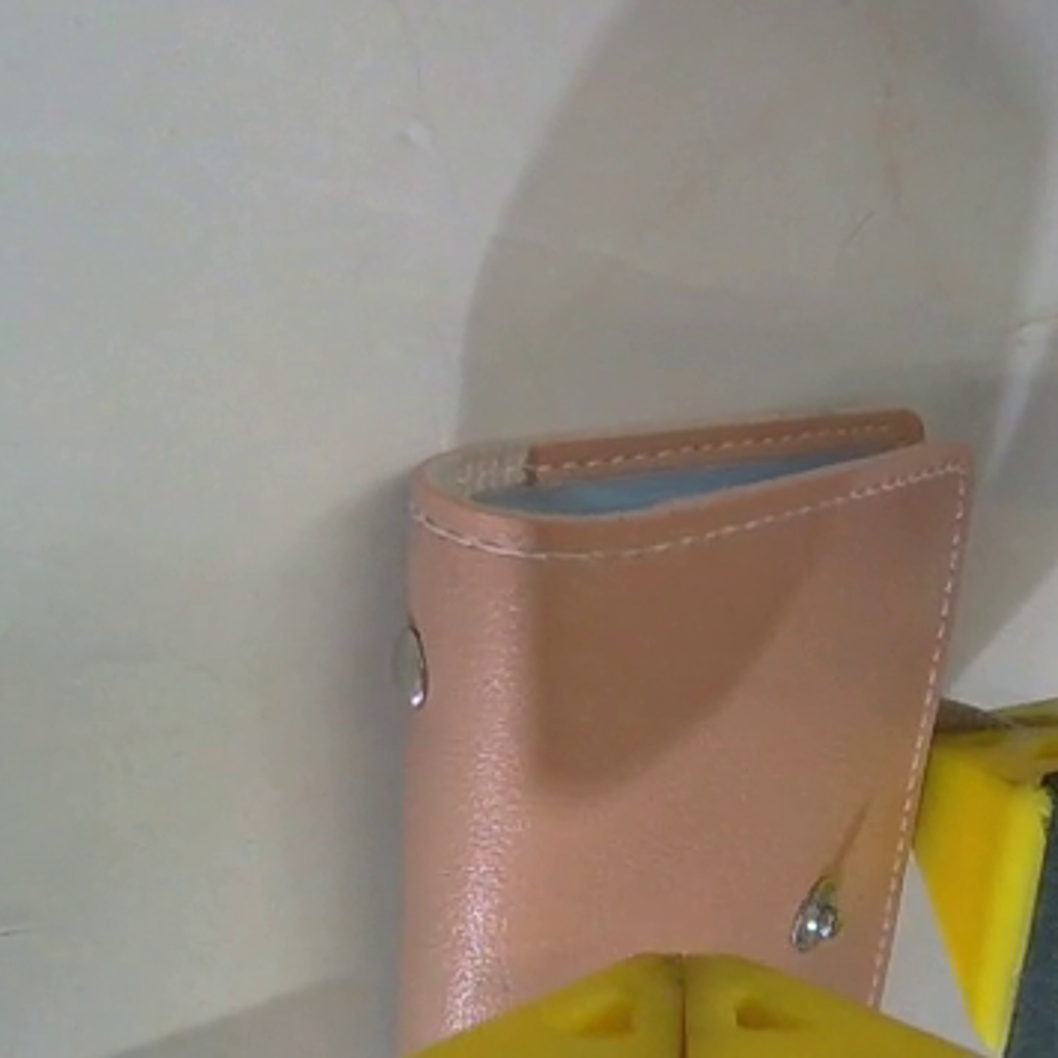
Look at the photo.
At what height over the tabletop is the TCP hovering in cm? The tips are 3.4 centimeters up.
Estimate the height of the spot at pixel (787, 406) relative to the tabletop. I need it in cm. Its height is 0.0 centimeters.
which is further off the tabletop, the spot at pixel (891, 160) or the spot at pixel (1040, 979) It's the spot at pixel (1040, 979).
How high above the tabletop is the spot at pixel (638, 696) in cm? It's 2.3 centimeters up.
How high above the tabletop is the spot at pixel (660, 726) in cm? Its height is 2.3 centimeters.
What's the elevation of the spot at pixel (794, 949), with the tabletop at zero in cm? It's 2.3 centimeters up.
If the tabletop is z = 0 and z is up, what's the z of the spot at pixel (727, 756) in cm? Its height is 2.3 centimeters.
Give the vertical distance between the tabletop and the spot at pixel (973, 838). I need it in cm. Its height is 2.6 centimeters.
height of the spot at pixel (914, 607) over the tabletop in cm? Its height is 2.3 centimeters.
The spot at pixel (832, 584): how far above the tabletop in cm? It's 2.2 centimeters up.
